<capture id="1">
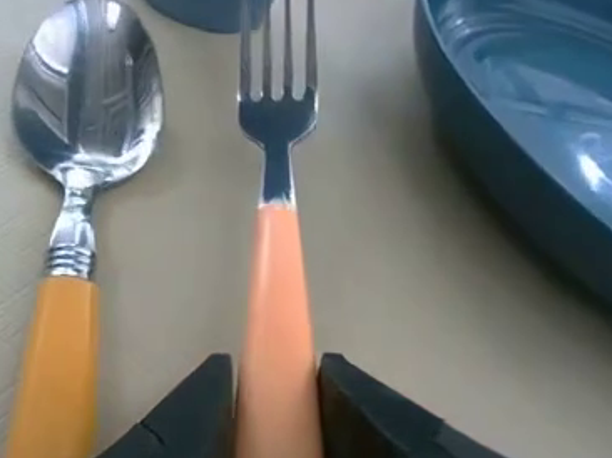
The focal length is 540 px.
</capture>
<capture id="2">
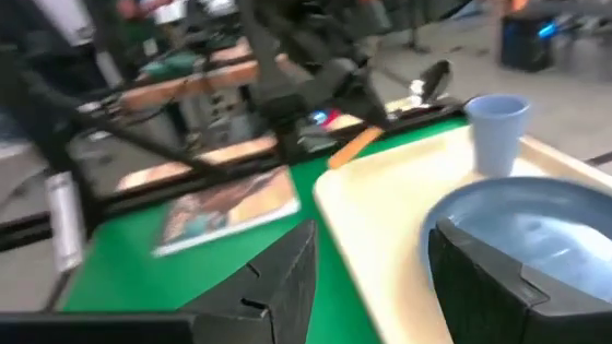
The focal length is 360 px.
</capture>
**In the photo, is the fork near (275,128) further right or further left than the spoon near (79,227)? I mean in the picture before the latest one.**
right

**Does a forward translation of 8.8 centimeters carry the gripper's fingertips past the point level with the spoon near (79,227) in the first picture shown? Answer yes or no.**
yes

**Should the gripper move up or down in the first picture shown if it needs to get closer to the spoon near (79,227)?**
up

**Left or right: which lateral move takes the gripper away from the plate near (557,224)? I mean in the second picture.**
left

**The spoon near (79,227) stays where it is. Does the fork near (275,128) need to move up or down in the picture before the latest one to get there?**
down

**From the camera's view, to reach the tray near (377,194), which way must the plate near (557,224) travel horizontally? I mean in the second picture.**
left

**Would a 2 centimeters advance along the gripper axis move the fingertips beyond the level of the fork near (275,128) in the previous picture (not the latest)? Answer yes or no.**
no

